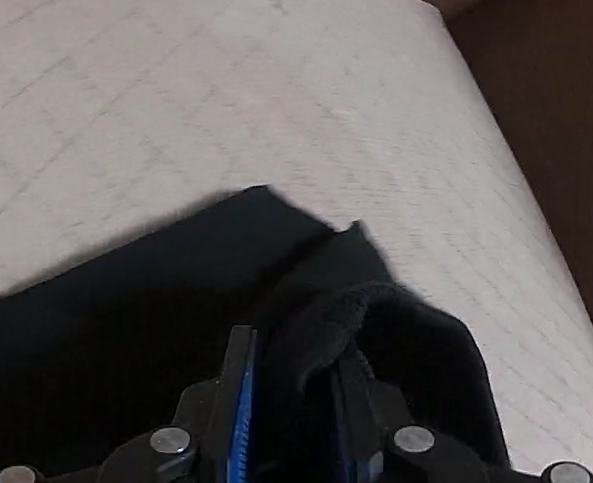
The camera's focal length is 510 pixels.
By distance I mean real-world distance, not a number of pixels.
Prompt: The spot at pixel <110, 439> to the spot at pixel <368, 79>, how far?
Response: About 36.0 centimetres

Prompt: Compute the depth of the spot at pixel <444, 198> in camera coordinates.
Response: About 41.4 centimetres

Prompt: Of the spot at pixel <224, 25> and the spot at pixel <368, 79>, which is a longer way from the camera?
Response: The spot at pixel <368, 79>

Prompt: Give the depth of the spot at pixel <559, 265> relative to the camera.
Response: About 54.4 centimetres

